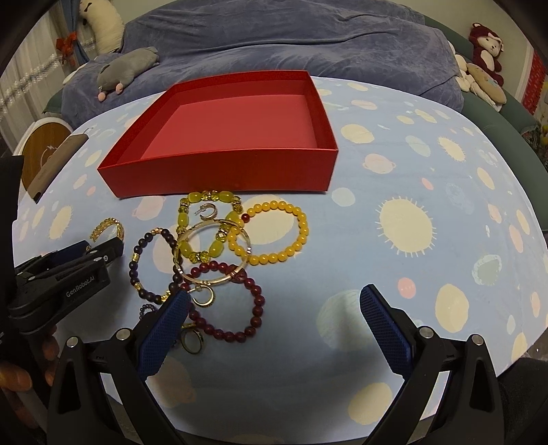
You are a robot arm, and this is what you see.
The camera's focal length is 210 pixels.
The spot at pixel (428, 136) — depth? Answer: Maybe 263 mm.
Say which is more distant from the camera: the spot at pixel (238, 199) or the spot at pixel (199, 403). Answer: The spot at pixel (238, 199) lies farther out.
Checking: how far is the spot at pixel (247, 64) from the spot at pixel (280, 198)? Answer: Around 814 mm.
